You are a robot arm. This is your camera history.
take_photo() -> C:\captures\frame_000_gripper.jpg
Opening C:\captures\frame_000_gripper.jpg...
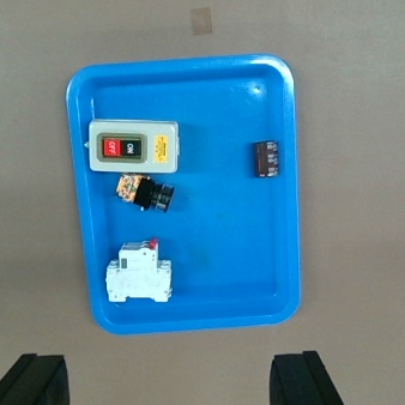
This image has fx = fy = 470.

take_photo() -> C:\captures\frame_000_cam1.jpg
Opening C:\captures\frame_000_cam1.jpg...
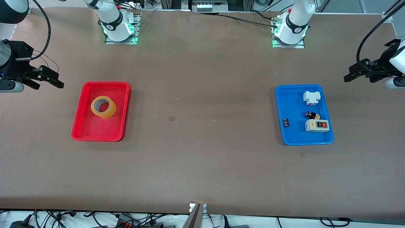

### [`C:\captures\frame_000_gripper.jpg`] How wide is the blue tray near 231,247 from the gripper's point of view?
About 26.4 cm

